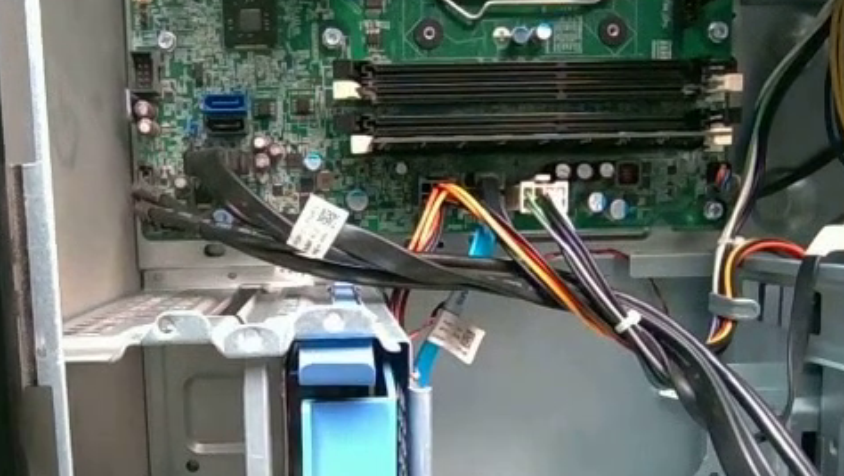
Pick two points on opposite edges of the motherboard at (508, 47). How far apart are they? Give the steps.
Real span ~ 24.5 cm
Endpoints: (130, 47), (730, 47)
Span in pixels = 730 - 130 = 600 px
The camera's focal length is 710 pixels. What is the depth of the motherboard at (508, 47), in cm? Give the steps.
Depth = focal length * real span / span in pixels = 710 * 24.5 / 600 = 29.0 cm
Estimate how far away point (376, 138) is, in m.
0.268
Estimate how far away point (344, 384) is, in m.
0.155
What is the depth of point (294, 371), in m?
0.157
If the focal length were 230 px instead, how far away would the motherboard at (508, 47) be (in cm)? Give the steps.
Depth = focal length * real span / span in pixels = 230 * 24.5 / 600 = 9.4 cm
